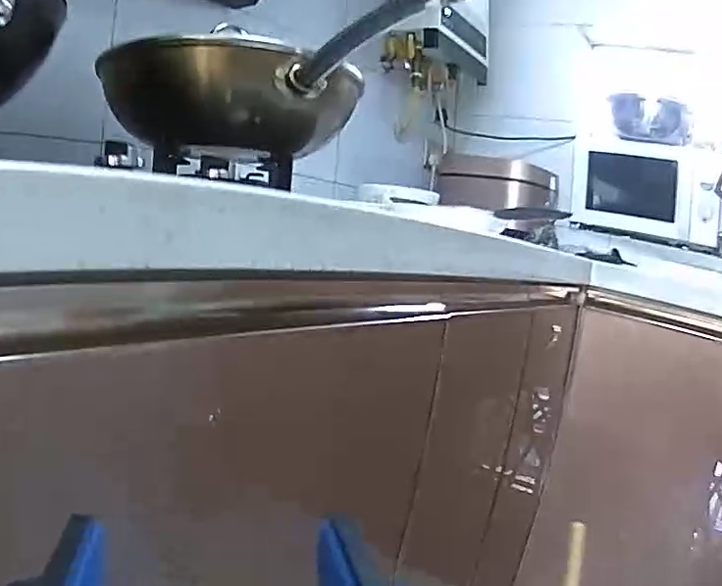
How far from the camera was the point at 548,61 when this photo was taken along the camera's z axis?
1606 mm

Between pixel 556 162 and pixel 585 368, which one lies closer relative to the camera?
pixel 585 368

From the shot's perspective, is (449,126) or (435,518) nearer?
(435,518)

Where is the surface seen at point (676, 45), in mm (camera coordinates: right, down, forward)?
(910, -694, 1413)

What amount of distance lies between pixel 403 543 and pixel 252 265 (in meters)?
0.390

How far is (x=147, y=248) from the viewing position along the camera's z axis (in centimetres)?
26.3

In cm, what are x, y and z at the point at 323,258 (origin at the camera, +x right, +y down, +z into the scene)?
(-2.3, -2.2, 37.4)

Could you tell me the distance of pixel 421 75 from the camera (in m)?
1.500

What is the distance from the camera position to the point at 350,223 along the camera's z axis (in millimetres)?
393

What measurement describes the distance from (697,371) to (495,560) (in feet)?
1.576

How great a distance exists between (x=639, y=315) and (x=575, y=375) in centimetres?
16.6

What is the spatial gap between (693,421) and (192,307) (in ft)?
3.145

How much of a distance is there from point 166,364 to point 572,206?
1.485 m

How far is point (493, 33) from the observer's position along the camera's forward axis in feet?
5.484

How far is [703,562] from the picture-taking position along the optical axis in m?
0.903

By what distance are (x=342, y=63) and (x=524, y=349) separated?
1.411 ft

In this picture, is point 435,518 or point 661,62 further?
point 661,62

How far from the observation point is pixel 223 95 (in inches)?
23.46

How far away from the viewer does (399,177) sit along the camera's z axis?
5.068 ft

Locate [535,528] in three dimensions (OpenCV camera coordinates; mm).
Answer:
(365, 446, 1101)

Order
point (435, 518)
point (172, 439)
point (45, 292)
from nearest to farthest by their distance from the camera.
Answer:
1. point (45, 292)
2. point (172, 439)
3. point (435, 518)

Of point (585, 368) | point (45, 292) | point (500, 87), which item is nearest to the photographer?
point (45, 292)

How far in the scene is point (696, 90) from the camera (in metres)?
1.393
